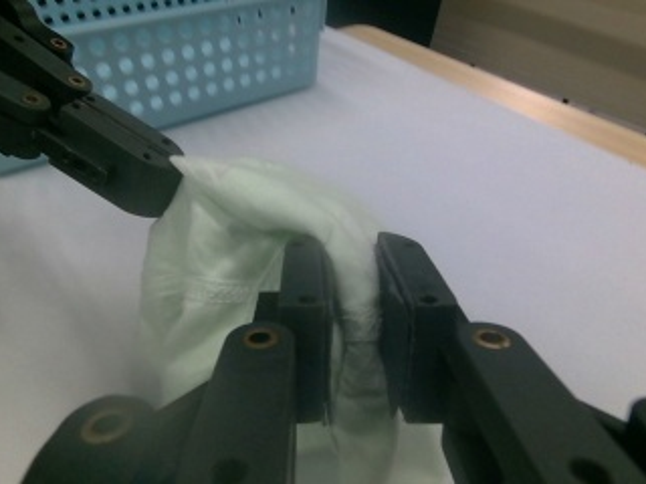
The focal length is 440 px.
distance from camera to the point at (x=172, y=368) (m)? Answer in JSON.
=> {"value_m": 0.141}
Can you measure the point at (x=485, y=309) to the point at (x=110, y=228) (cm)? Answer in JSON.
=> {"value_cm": 21.3}
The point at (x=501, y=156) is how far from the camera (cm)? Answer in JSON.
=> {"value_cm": 32.9}
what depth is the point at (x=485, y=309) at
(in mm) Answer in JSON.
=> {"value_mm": 221}
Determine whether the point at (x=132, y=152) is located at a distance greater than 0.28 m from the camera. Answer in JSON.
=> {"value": false}
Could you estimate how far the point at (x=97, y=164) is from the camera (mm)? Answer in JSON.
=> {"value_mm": 140}
